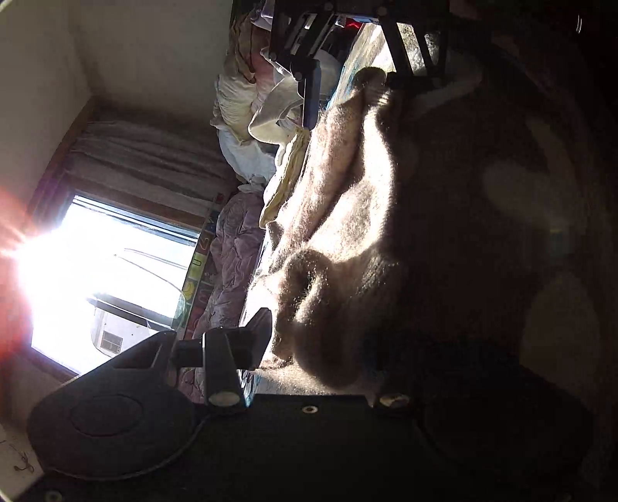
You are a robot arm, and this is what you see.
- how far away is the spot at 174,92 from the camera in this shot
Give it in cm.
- approx. 167.6cm
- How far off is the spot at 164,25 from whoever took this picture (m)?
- approx. 1.116m
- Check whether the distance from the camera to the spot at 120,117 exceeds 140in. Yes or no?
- no
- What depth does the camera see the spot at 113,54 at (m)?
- approx. 1.291m
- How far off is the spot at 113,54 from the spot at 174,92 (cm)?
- approx. 59.0cm
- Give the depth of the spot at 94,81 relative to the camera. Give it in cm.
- approx. 152.8cm
